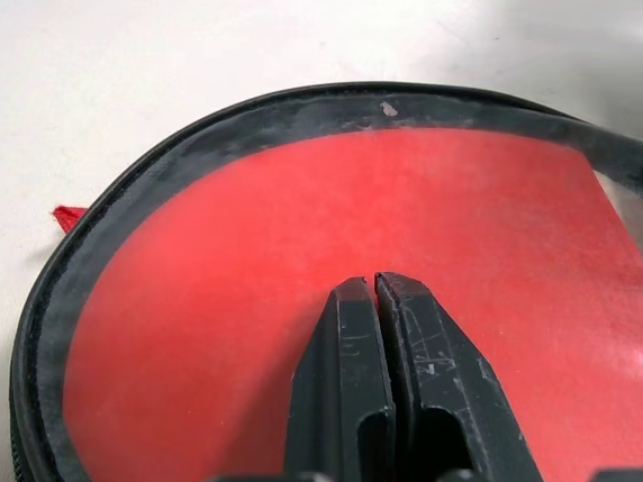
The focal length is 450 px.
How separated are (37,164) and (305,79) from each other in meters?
0.11

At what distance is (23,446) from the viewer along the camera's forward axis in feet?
0.26

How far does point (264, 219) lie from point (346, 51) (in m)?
0.13

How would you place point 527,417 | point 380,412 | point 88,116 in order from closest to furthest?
1. point 380,412
2. point 527,417
3. point 88,116

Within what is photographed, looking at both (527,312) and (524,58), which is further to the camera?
(524,58)

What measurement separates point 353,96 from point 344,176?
3.5 centimetres

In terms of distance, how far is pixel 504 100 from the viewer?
0.490 ft

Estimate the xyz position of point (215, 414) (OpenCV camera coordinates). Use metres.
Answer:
(-0.022, 0.036, 0.093)

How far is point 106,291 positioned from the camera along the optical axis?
110 mm

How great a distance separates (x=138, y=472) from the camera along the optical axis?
85 millimetres

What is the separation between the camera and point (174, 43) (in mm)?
220

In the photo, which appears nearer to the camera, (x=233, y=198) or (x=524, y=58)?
(x=233, y=198)

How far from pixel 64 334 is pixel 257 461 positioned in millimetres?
54

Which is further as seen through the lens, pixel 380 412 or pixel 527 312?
pixel 527 312

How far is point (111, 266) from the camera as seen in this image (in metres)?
0.12

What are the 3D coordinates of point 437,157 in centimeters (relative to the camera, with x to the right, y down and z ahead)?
(3.6, -2.6, 13.8)

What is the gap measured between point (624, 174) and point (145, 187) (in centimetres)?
14.6

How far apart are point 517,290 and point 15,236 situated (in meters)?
0.15

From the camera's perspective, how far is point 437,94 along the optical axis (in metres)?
0.15

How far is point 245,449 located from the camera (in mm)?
89

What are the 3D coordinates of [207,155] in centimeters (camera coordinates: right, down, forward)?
(-3.6, -2.7, 14.1)

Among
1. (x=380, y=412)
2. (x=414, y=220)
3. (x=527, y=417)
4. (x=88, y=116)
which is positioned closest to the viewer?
(x=380, y=412)

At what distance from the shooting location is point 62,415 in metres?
0.09
